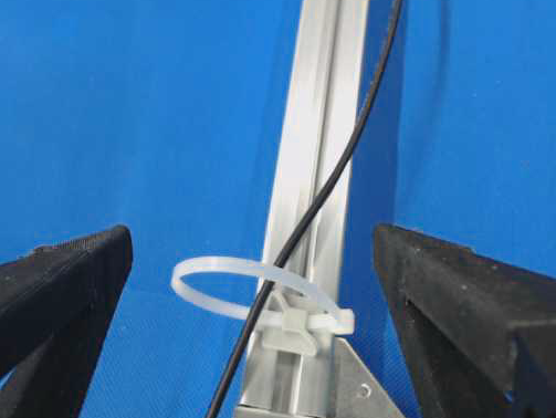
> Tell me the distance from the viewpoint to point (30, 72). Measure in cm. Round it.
Roughly 33 cm from the viewpoint.
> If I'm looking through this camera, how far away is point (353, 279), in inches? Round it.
The depth is 11 in.
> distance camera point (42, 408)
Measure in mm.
I'd estimate 114 mm.
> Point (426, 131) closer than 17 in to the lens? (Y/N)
Y
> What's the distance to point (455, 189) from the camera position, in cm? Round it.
Roughly 31 cm from the viewpoint.
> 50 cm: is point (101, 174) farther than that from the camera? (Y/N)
N
